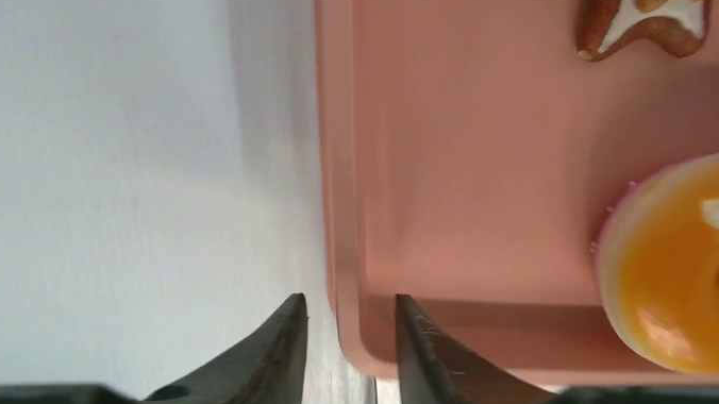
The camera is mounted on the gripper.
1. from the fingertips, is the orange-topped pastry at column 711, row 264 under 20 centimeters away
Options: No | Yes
Yes
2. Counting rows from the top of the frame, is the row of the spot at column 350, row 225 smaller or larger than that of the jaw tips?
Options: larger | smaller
smaller
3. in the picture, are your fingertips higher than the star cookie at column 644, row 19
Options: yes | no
no
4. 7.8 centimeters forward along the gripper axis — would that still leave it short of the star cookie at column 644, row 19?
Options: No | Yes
No
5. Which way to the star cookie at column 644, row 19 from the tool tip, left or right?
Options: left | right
right
